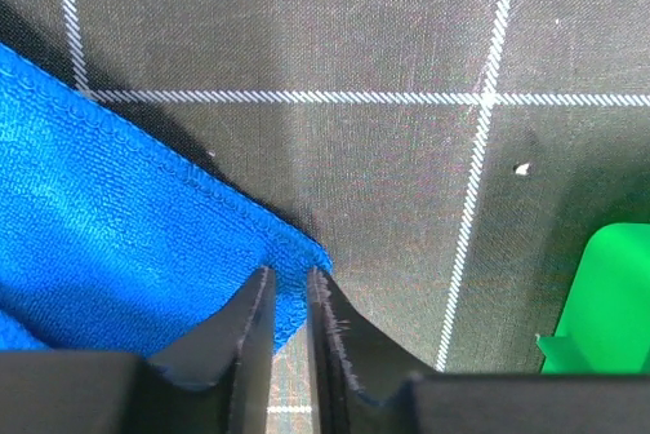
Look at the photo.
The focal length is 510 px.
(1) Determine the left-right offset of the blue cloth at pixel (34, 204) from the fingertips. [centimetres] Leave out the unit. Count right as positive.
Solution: -6.8
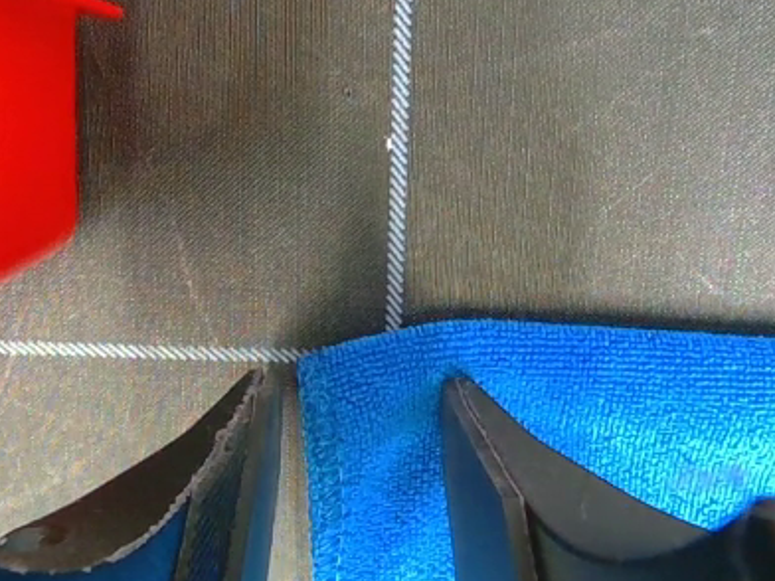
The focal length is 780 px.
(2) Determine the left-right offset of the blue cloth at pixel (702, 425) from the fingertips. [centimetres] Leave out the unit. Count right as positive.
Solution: 6.6
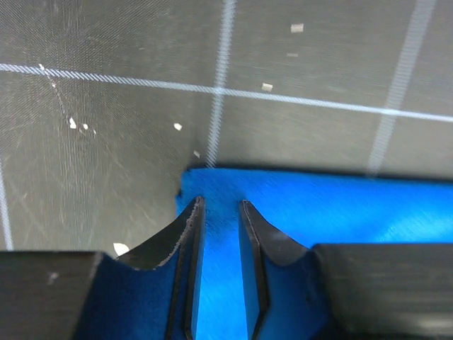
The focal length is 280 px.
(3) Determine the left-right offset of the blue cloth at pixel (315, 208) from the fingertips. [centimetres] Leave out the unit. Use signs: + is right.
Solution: 5.5
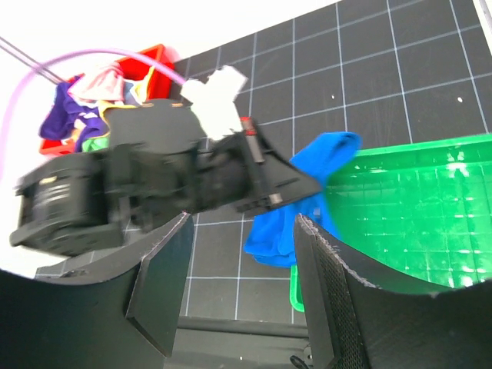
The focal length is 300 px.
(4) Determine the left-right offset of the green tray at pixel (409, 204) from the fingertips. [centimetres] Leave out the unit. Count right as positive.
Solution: 25.5
